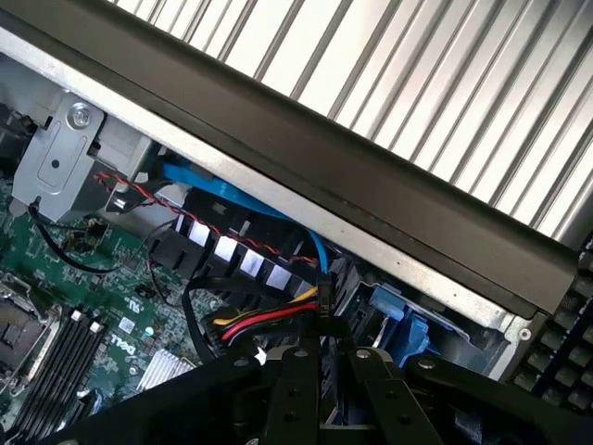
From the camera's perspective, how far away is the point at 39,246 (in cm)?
34.8

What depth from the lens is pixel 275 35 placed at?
345 mm

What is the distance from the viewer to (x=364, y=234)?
16.3 centimetres

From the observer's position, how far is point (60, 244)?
33.0cm

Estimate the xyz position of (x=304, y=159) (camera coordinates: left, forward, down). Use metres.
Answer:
(-0.004, 0.164, -0.030)

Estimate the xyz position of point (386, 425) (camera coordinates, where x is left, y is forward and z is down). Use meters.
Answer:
(-0.018, 0.071, 0.039)

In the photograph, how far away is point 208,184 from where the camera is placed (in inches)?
7.10

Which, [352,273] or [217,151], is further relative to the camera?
[352,273]

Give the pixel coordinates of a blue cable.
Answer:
[233,198]

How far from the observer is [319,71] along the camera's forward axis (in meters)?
0.342

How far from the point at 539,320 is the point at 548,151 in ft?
0.755

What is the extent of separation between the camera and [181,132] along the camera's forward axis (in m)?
0.172

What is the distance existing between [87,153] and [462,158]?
1.007 feet

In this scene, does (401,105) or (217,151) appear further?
(401,105)

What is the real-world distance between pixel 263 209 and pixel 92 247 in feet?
0.783

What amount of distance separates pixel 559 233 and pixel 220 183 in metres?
0.303

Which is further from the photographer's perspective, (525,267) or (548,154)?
(548,154)

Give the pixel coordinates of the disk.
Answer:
(400,320)

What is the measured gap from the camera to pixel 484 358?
0.174m
